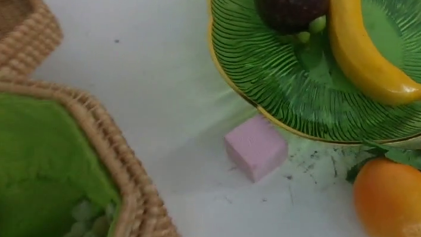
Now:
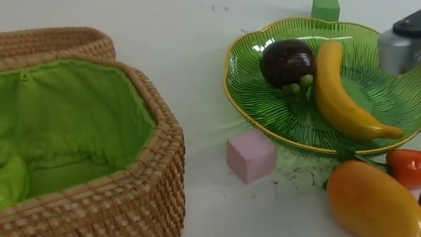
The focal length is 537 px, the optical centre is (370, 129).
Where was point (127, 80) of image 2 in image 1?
[71, 120]
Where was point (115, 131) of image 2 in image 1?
[76, 159]
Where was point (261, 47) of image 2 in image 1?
out of view
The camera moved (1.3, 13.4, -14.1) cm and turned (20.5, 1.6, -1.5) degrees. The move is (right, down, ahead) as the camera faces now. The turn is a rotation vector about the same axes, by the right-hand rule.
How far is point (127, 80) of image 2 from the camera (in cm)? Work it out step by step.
Same point in image 1: (71, 120)
Lens distortion: small
With the camera's turn undone = (71, 120) rotated by (-20.5, -1.6, 1.5) degrees = (30, 312)
Disparity in y = 312 - 80 = 232 px
Pixels from centre = 312 - 129 = 183 px
Depth = (focal length * move down - pixels from centre * move ahead) / disparity = (537 * 13.4 - 183 * (-14.1)) / 232 = (7195.8 - (-2580.3)) / 232 = 9776.1 / 232 = 42.1 cm
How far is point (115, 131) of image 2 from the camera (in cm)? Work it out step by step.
Same point in image 1: (76, 159)
Lens distortion: small
With the camera's turn undone = (76, 159) rotated by (-20.5, -1.6, 1.5) degrees = (25, 358)
Disparity in y = 358 - 131 = 227 px
Pixels from centre = 358 - 129 = 229 px
Depth = (focal length * move down - pixels from centre * move ahead) / disparity = (537 * 13.4 - 229 * (-14.1)) / 227 = (7195.8 - (-3228.9)) / 227 = 10424.7 / 227 = 45.9 cm
